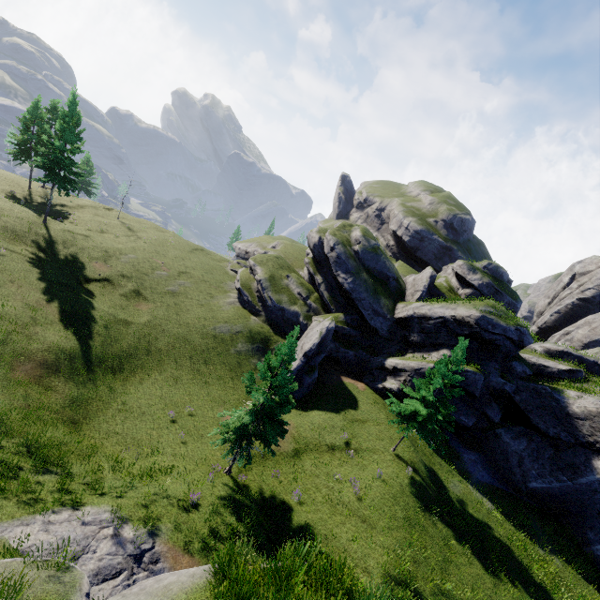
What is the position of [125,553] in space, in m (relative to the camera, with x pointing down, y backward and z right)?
(9.55, -11.30, -6.58)

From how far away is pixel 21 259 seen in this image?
28.7 m

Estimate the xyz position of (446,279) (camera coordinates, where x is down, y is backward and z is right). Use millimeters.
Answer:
(-2587, -38500, 18829)

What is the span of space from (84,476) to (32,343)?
12215 millimetres

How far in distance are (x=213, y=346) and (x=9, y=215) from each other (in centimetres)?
2656

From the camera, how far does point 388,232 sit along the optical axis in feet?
205

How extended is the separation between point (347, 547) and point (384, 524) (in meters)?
2.82

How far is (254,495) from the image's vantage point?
58.1 feet

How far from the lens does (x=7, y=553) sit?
8406 millimetres

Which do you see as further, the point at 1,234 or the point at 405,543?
the point at 1,234

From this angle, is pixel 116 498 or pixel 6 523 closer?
pixel 6 523

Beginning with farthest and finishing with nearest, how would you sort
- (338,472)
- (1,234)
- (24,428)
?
(1,234) → (338,472) → (24,428)

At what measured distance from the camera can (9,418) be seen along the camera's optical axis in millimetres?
16125

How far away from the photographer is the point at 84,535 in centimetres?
1106

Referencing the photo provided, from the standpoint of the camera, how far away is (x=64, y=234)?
3591 cm

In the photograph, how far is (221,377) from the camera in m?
30.0

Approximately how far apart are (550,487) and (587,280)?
44.8 m

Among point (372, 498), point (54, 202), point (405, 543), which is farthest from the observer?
point (54, 202)

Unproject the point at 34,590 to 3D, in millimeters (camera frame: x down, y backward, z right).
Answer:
(6627, -6852, -6070)

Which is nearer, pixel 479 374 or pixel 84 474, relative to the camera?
pixel 84 474

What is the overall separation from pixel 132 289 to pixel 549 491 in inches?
1755

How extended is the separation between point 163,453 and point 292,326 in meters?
21.1

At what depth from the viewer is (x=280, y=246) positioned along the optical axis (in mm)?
55031
